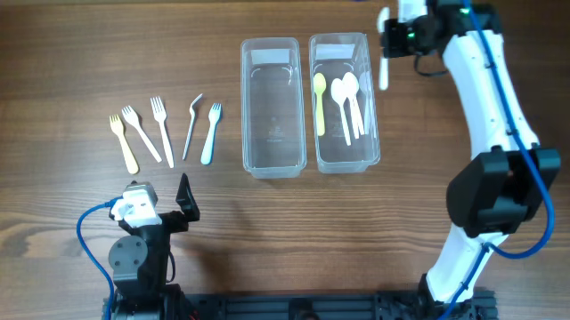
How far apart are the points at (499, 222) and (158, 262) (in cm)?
48.8
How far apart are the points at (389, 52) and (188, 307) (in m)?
0.586
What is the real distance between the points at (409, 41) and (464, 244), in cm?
34.4
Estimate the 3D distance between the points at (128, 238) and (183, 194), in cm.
13.3
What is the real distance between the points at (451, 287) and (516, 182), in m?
0.214
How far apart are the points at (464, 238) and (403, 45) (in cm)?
34.8
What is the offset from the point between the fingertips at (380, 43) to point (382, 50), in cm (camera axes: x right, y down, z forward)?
-1.9, 4.0, -9.5
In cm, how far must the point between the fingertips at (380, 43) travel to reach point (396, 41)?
10.5
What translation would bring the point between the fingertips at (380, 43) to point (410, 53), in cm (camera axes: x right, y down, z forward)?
3.2, 4.5, -9.0
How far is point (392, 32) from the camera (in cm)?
71.8
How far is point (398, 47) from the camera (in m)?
0.725
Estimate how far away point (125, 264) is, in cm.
57.5
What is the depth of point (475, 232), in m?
0.528
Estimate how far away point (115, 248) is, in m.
0.588
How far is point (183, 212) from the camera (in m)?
0.713
